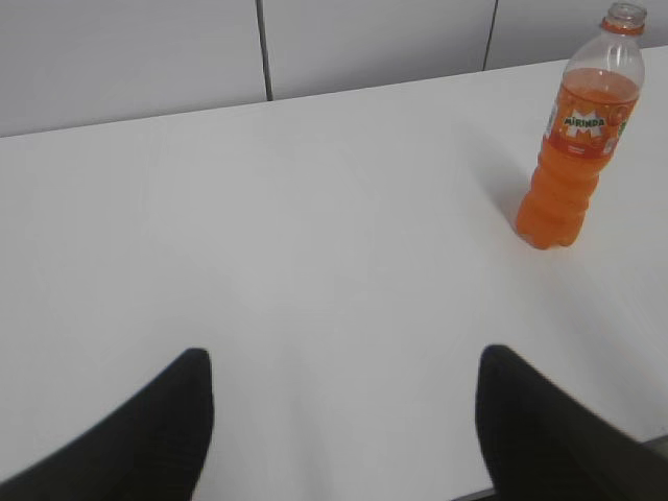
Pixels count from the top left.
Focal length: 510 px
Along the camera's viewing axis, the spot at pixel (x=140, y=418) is 87 mm out.
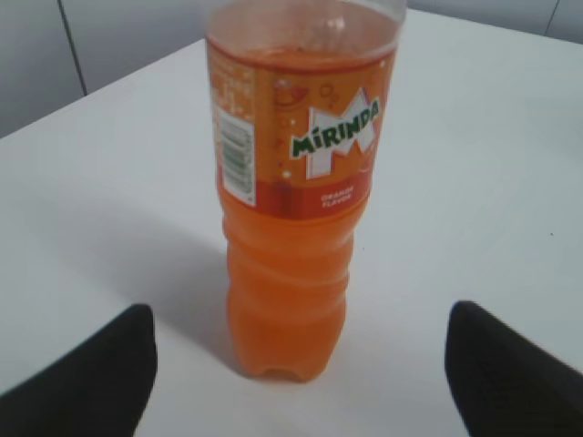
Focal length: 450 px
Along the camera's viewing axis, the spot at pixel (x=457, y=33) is 589 mm out.
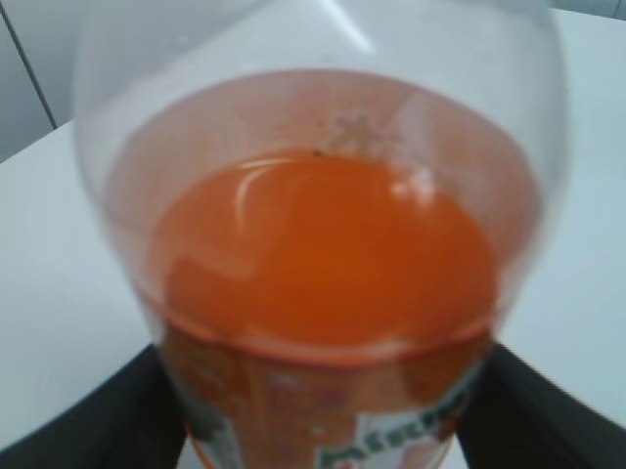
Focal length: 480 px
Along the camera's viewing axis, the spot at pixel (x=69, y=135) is 355 mm out.
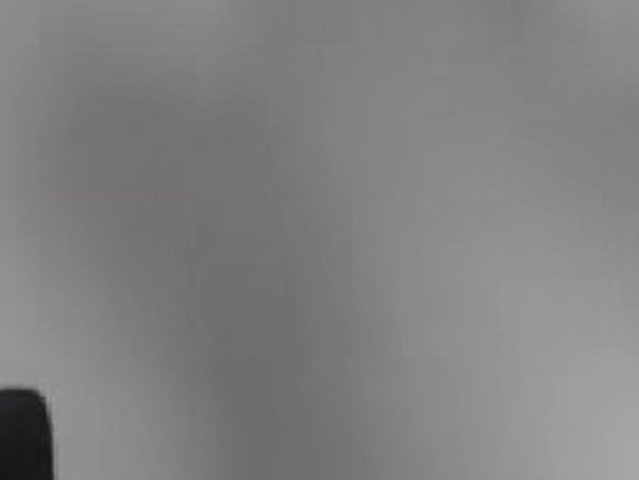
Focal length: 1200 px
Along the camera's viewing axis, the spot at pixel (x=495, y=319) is 198 mm out.
